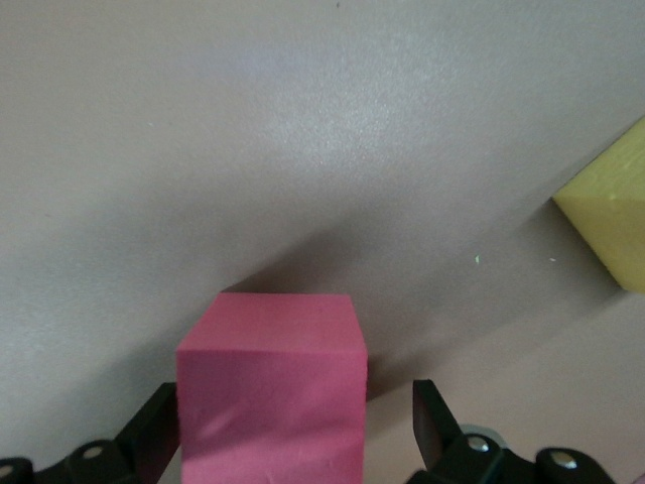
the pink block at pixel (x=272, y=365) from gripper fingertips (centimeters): 5
